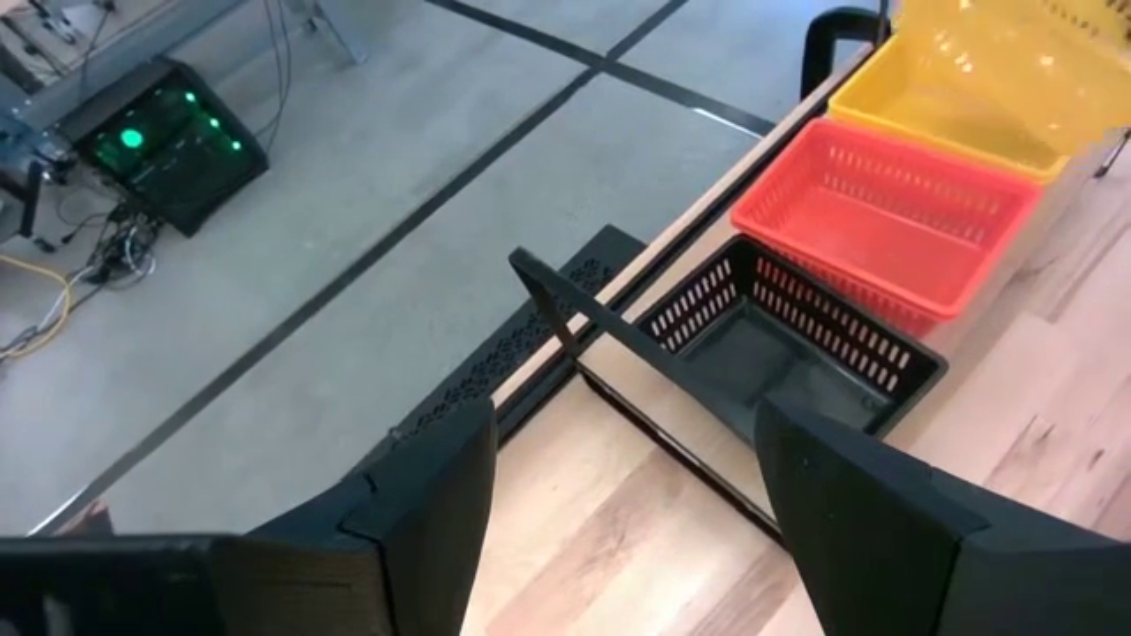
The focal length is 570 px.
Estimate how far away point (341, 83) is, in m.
2.64
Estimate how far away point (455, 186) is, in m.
2.03
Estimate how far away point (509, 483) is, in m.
0.45
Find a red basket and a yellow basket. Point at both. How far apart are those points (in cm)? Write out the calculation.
Red basket: pixel (893, 218), depth ≈ 43.6 cm
Yellow basket: pixel (896, 98), depth ≈ 47.2 cm
Offset in the image plane ≈ 11.0 cm
Depth offset = 47.2 − 43.6 = 3.6 cm
Straight-line distance = √(offset in the image plane² + depth offset²) = √(11.0² + 3.6²) = 11.6 cm
